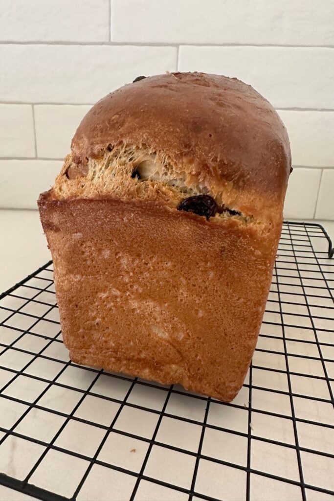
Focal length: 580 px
* **distance between the dark raisin located at x=199, y=205 and the point at x=4, y=379:** 136 mm
* **the dark raisin located at x=199, y=205 camera depth:** 268 mm
* **distance from the point at x=125, y=210 to the point at x=81, y=165:** 34 mm
* **sensor-to-point at x=125, y=210 distance:** 278 mm
